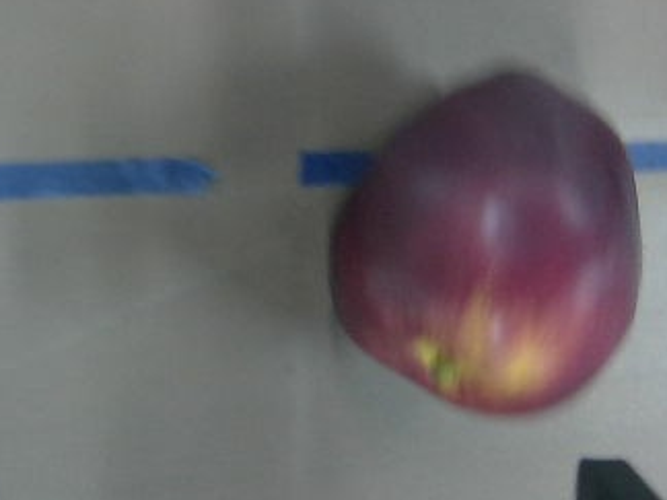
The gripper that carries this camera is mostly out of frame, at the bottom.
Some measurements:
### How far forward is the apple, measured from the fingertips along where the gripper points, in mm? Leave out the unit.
84

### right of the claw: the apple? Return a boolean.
True

